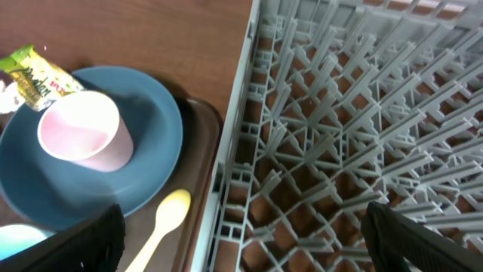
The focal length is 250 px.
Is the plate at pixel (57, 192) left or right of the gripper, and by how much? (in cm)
21.8 left

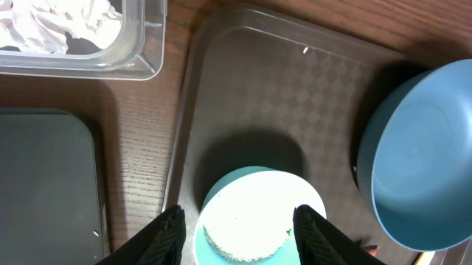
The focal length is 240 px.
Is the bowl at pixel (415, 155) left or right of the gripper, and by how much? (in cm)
21.7 right

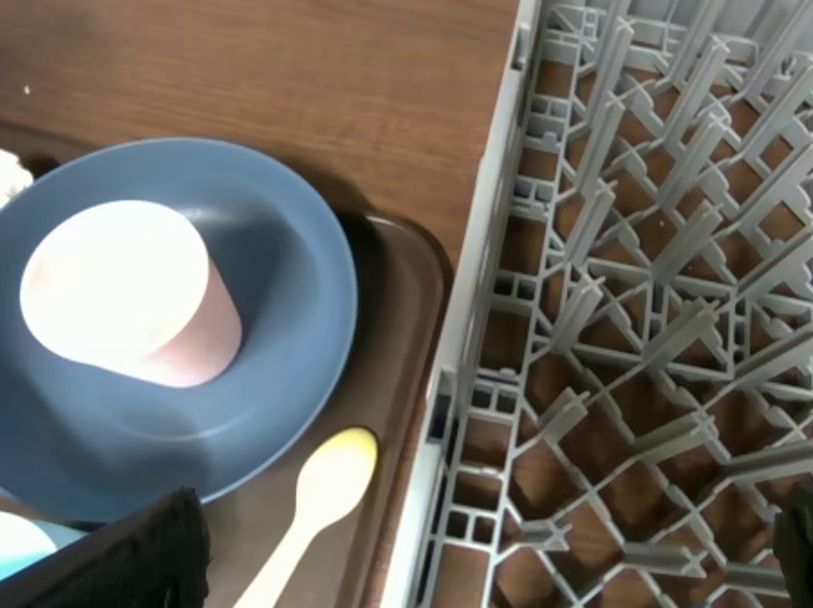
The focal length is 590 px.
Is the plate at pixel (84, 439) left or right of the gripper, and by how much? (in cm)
20.9 left

